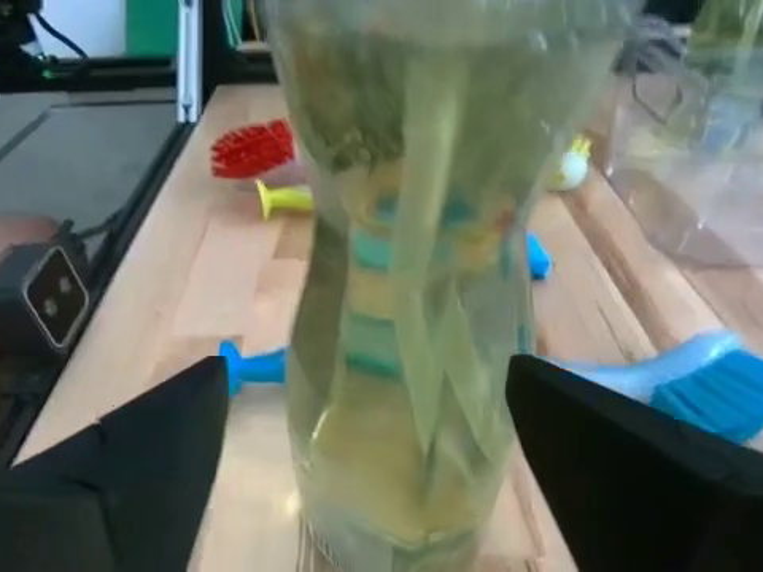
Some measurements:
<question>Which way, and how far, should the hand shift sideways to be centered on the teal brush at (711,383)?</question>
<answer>Probably 150 mm to the right.</answer>
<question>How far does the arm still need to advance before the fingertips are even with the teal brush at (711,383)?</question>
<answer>Estimated 91 mm.</answer>
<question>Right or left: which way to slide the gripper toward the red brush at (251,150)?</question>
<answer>Easy: left.</answer>
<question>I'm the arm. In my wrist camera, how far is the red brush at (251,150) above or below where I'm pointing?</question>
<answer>That's 16 mm up, gripper frame.</answer>
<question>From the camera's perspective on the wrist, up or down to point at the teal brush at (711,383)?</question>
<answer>Down.</answer>
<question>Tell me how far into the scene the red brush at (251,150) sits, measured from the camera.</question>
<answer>Its depth is about 381 mm.</answer>
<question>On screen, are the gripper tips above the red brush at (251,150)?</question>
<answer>No.</answer>
